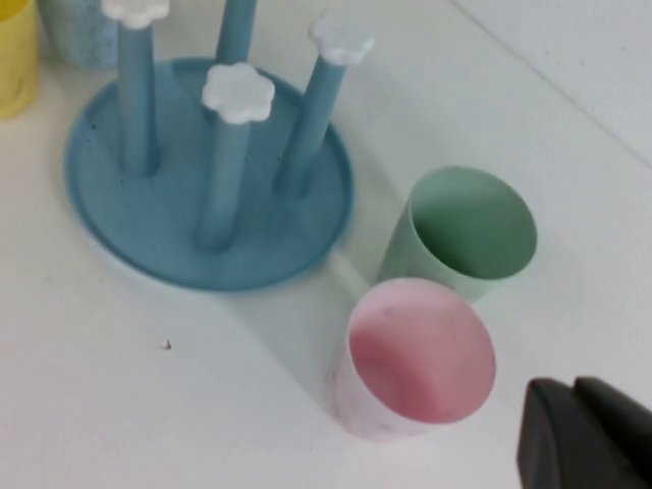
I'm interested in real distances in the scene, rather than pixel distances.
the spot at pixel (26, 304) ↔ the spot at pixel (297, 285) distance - 6.2 in.
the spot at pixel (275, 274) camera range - 15.5 in.
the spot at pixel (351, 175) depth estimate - 17.5 in.
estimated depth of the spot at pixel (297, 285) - 15.6 in.
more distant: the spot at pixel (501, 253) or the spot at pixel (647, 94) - The spot at pixel (647, 94).
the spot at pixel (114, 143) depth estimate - 16.1 in.
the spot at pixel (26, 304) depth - 13.7 in.
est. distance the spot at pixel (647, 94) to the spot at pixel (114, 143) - 16.5 in.
